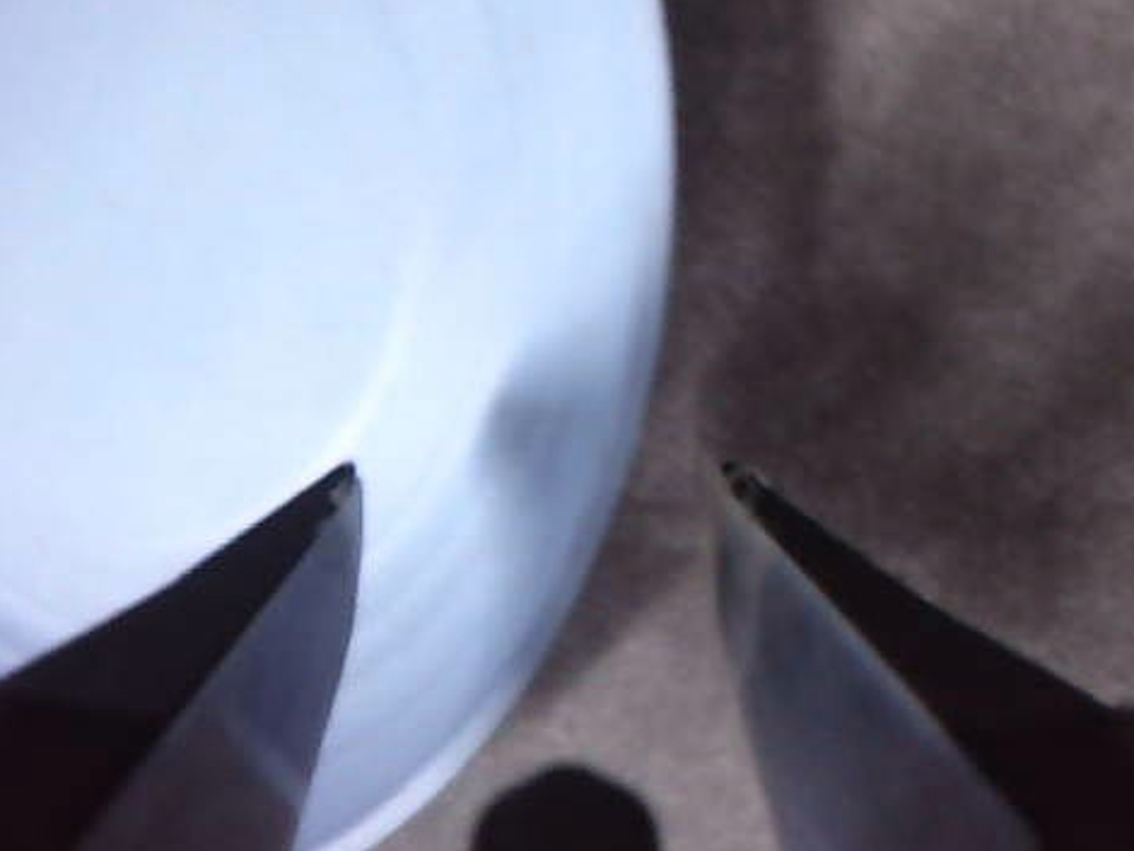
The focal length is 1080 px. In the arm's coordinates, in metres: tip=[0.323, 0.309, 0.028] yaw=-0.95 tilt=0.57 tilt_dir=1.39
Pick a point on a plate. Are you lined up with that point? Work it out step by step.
Plate: at (220, 114)
Spot straight below the gripper: (551, 490)
Error right in the picture ≈ -0.057 m
Error up in the picture ≈ 0.051 m
Picture right, in the arm's axes = (cos(yaw), sin(yaw)) = (cos(-0.95), sin(-0.95)) = (0.582, -0.813)
Picture up, in the arm's axes = (-sin(yaw), cos(yaw)) = (0.813, 0.582)
Move = error right × picture right + error up × picture up = -0.057 × (0.582, -0.813) + 0.051 × (0.813, 0.582) = (0.008, 0.076) m
Target = tip + move = (0.323, 0.309) + (0.008, 0.076) = (0.331, 0.385) m
Distance to move = √(0.008² + 0.076²) = 0.076 m
Lined up (within 0.02 m)? 0.076 ≥ 0.02, so no
